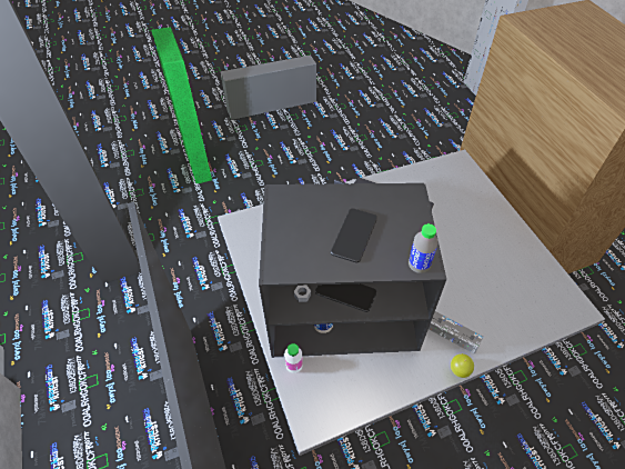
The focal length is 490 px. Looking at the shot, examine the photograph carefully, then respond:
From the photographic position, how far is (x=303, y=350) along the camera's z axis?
1.399 metres

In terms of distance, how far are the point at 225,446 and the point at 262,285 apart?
43.88 inches

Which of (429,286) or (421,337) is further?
(421,337)

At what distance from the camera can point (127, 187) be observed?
280.0 cm

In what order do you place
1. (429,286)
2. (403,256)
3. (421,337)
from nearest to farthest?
(403,256)
(429,286)
(421,337)

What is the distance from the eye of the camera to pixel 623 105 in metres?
1.584

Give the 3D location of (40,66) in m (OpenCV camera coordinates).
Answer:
(-0.824, -0.512, 1.571)

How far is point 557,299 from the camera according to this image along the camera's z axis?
1495mm

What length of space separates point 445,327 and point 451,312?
8.9cm

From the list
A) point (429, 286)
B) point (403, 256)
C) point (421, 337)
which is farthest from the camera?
point (421, 337)

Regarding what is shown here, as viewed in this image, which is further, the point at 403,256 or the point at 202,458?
the point at 202,458

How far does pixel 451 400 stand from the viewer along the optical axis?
2014 millimetres

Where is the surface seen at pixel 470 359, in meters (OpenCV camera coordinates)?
(0.438, 0.348, 1.318)

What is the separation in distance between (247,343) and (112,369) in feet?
1.829

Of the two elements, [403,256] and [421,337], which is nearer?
[403,256]

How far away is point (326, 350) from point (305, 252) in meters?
0.383

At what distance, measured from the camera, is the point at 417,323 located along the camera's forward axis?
1385 millimetres

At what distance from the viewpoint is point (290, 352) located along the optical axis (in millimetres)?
1295

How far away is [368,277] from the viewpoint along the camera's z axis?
1.107 metres

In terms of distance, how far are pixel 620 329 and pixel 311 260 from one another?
1.851m

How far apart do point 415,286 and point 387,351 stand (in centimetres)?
22.4

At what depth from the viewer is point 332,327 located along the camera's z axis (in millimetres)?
1443

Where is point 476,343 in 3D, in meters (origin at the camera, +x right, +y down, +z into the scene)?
(0.473, 0.316, 1.364)
